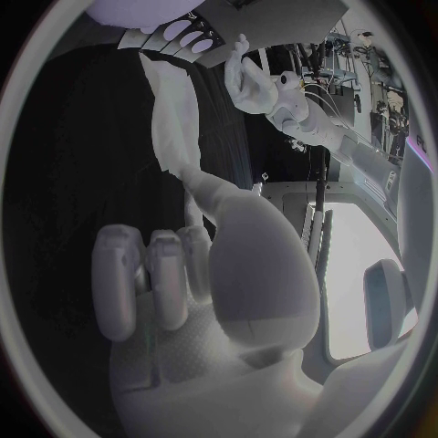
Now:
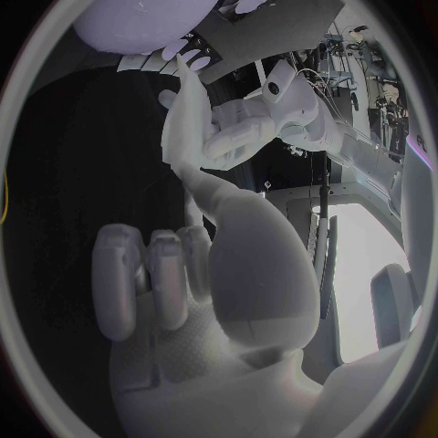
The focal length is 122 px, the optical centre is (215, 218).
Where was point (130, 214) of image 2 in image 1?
[125, 196]
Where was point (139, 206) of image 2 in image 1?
[133, 188]
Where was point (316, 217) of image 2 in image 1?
[311, 210]
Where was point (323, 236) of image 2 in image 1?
[317, 230]
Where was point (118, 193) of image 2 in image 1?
[112, 174]
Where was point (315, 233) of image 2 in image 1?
[309, 226]
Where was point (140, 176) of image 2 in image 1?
[135, 157]
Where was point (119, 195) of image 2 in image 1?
[113, 176]
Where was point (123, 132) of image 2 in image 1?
[120, 113]
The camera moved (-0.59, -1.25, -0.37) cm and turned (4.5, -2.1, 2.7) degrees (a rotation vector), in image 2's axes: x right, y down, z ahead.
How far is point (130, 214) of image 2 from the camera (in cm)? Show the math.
Same point in image 1: (125, 196)
Lens distortion: too large to triangulate
Estimated depth ≈ 49.7 cm
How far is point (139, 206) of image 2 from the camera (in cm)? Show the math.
Same point in image 1: (133, 188)
Lens distortion: too large to triangulate
Estimated depth ≈ 53.9 cm
